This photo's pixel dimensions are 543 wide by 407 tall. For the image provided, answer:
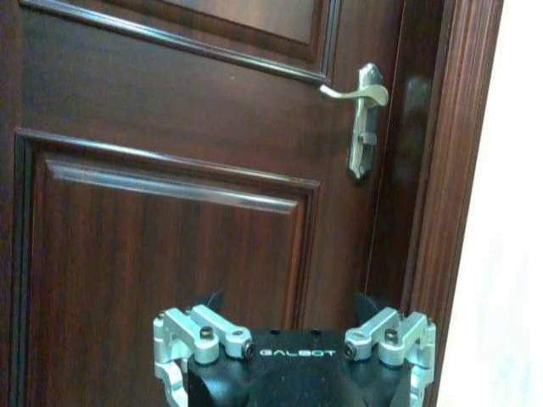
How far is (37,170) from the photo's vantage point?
384 mm

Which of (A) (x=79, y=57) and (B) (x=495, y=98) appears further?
(B) (x=495, y=98)

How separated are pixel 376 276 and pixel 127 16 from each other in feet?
1.625

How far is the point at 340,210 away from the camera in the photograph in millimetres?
485

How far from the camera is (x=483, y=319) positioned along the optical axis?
457mm

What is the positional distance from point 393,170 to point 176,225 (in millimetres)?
362

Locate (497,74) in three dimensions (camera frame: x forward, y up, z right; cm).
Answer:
(41.7, 15.3, 33.8)

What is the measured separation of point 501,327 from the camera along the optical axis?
18.39 inches

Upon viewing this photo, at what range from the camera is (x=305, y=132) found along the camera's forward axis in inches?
18.04

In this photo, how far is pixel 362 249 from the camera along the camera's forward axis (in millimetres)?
499

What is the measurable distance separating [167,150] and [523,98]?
562 mm

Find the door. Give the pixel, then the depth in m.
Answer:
(170,211), 0.429 m

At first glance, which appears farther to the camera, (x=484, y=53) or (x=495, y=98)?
(x=495, y=98)

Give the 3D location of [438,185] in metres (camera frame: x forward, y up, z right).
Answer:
(0.390, 0.023, 0.230)

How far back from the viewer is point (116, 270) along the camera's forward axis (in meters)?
0.422

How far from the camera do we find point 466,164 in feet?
1.270

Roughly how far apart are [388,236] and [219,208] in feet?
0.924
